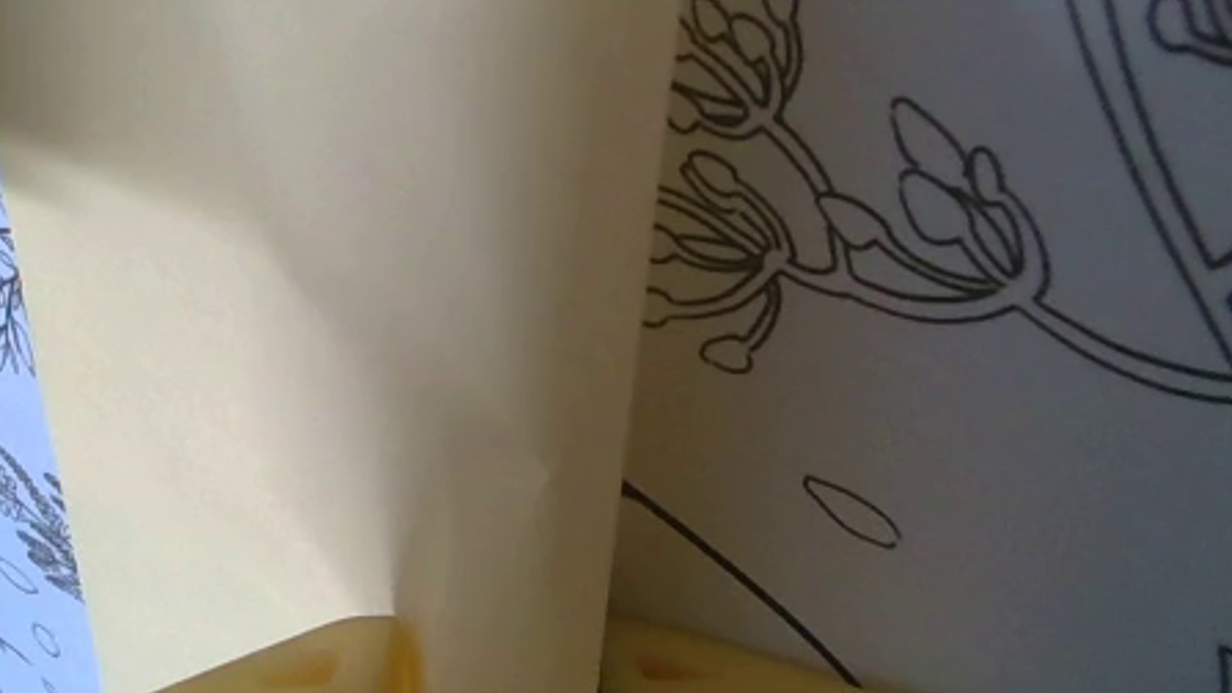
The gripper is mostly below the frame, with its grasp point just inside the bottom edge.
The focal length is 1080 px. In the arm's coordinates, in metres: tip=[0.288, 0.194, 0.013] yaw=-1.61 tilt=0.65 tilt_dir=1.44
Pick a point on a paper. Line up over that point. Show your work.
Paper: pixel (331, 89)
Spot straight below the gripper: (489, 661)
Gap right in the picture: about -0.016 m
Gap up in the picture: about 0.048 m
Picture right, in the arm's axes = (cos(yaw), sin(yaw)) = (cos(-1.61), sin(-1.61)) = (-0.039, -0.999)
Picture up, in the arm's axes = (-sin(yaw), cos(yaw)) = (0.999, -0.039)
Move = gap right * picture right + gap up * picture up = -0.016 * (-0.039, -0.999) + 0.048 * (0.999, -0.039) = (0.049, 0.014) m
Target = tip + move = (0.288, 0.194) + (0.049, 0.014) = (0.337, 0.208) m
Distance to move = sqrt(0.049^2 + 0.014^2) = 0.051 m
Lined up before moving (within 0.02 m)? 0.051 >= 0.02, so no
